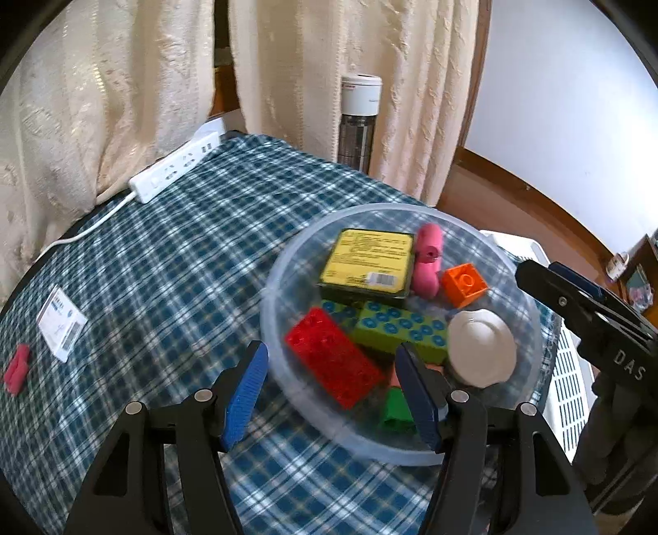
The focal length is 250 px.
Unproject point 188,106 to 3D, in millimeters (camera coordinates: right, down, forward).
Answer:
(-212, -258, 271)

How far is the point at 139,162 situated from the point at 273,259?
29.4cm

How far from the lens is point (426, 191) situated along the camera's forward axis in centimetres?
135.2

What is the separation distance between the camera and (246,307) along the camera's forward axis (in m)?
0.203

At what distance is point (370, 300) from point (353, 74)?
0.564 meters

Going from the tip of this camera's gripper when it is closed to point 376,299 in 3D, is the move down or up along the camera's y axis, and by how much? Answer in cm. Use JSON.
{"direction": "up", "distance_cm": 2.0}

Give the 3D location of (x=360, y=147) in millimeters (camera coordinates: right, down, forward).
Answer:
(79, -342, 594)

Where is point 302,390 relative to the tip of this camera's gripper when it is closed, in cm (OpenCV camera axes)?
(-1.6, 2.9, 0.3)

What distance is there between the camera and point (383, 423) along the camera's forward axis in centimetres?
12.9

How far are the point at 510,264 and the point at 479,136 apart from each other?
241.0 cm

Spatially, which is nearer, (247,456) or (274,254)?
(247,456)

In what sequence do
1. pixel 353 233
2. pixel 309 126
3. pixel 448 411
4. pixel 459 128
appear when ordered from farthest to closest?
pixel 459 128 → pixel 309 126 → pixel 353 233 → pixel 448 411

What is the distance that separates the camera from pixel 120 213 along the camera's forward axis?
0.296m

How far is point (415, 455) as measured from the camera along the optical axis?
0.351 feet

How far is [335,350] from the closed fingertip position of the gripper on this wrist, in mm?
23

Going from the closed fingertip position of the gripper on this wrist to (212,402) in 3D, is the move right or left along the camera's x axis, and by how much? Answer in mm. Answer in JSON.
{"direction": "left", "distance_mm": 38}

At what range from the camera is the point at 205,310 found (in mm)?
200

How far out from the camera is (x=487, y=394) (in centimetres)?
15.6

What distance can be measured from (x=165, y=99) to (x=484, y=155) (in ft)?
8.376

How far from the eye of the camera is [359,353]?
14.9 cm

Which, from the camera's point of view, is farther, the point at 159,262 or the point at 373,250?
the point at 159,262

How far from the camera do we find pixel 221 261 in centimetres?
23.2

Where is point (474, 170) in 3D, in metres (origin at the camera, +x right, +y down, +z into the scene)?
(1.422, -1.063, 2.029)

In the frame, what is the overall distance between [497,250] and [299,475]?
25.4 centimetres

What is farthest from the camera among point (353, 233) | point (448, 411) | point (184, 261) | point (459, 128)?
point (459, 128)

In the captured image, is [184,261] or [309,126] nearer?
[184,261]

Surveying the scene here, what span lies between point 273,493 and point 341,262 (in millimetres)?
174
